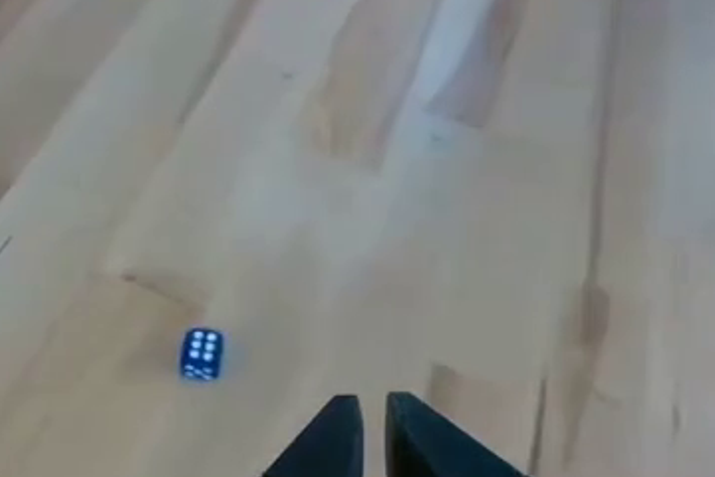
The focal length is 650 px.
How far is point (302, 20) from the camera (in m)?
0.33
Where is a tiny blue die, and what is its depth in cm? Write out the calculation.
Pixel: (201, 344)
Endpoints: (202, 328), (202, 380)
Apparent size = 380 - 328 = 52 px
Physical size ≈ 1.8 cm
Distance = focal length * physical size / apparent size = 650 * 1.8 / 52 = 22.5 cm
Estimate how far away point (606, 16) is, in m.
0.37
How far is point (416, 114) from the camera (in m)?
0.31
